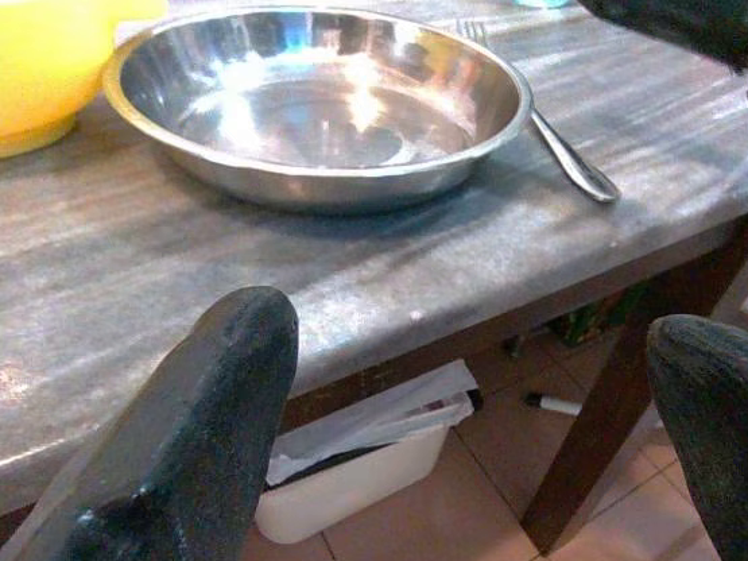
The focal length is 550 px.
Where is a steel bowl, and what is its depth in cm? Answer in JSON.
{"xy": [313, 109], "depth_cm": 25.2}
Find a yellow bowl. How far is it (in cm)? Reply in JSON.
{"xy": [61, 14], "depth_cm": 17.7}
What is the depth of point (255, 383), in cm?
7.9
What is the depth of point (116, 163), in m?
0.210
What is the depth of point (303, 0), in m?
0.385
